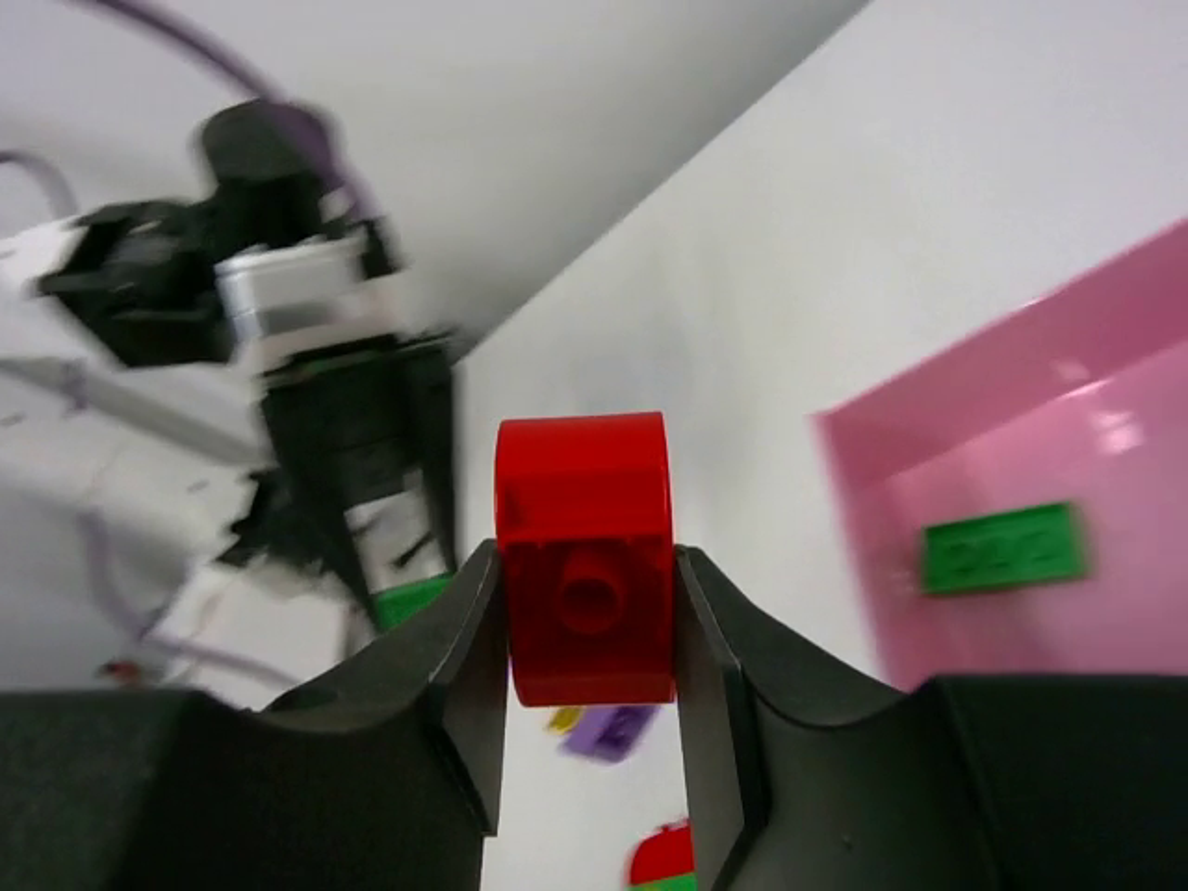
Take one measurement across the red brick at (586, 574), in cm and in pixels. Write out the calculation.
Physical size ~ 5.5 cm
Opposite edges: (577, 417), (595, 704)
Size in pixels = sqrt((595 - 577)**2 + (704 - 417)**2) = 288 px
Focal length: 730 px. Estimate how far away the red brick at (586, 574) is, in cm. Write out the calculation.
Distance from the camera = focal length * physical size / size in pixels = 730 * 5.5 / 288 = 13.9 cm
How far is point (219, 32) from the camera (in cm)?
62.1
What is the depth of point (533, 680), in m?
0.137
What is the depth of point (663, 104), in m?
0.705
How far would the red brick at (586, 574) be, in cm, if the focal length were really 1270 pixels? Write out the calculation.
Distance from the camera = focal length * physical size / size in pixels = 1270 * 5.5 / 288 = 24.3 cm
